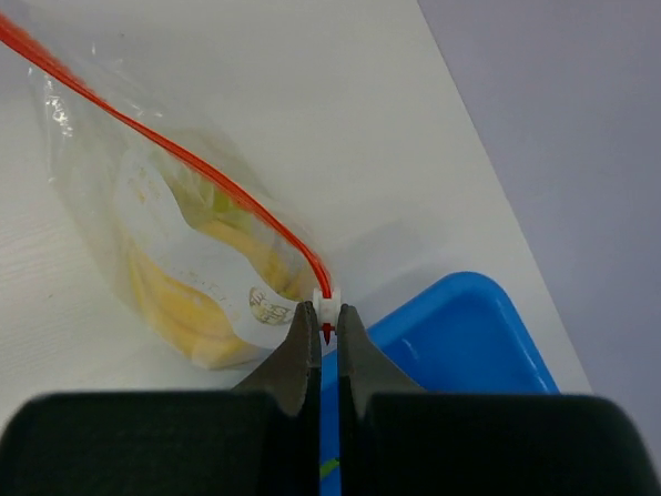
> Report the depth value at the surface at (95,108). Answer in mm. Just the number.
382
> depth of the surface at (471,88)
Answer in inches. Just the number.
20.5
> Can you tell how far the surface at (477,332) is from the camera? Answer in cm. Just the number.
35.6
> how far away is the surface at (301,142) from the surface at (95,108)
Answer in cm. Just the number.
18.8
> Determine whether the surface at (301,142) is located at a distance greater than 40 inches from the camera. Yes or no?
No
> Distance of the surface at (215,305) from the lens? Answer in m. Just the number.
0.360
